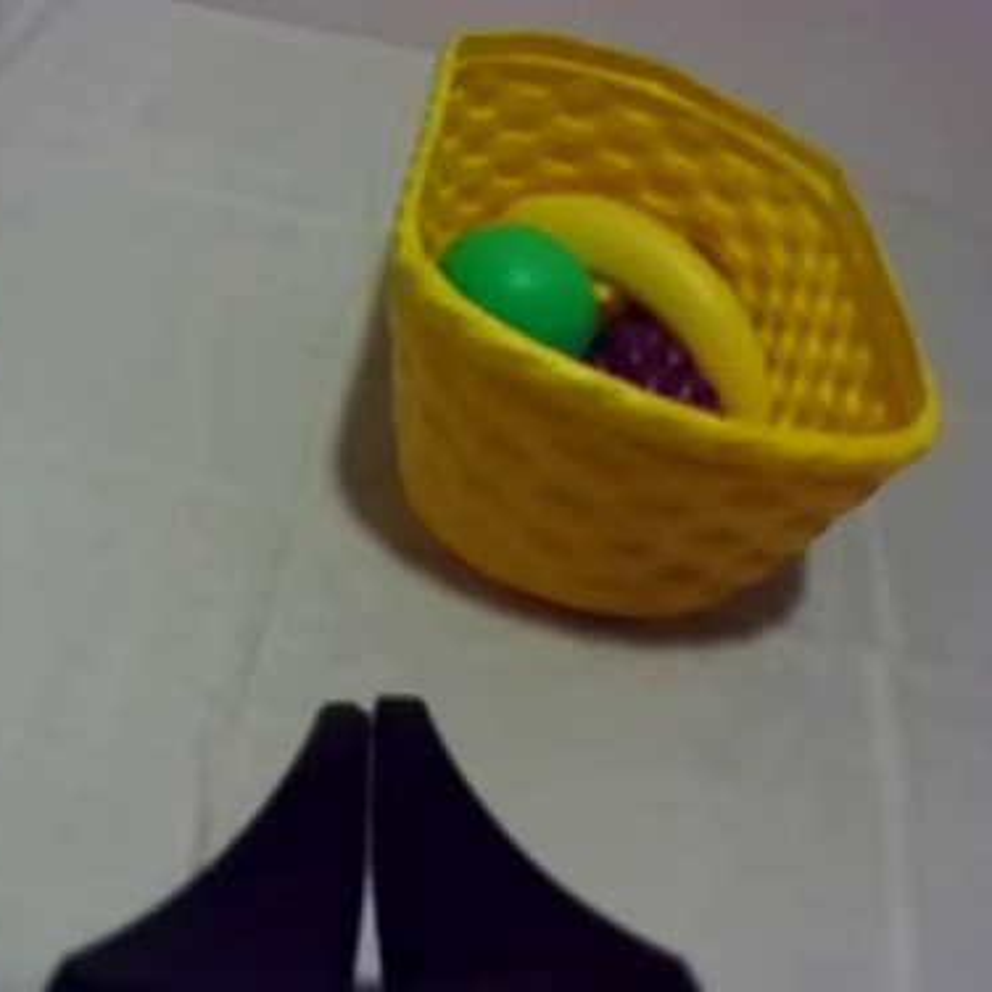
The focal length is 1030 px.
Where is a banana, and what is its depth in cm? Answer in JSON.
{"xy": [660, 288], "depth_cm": 37.6}
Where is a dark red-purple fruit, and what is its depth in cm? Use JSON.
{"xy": [650, 352], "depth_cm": 36.3}
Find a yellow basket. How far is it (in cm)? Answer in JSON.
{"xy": [552, 505], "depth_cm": 28.5}
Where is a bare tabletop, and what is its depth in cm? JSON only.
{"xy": [106, 660], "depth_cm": 28.0}
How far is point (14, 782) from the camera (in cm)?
24.9
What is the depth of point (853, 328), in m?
0.348
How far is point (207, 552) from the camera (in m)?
0.313
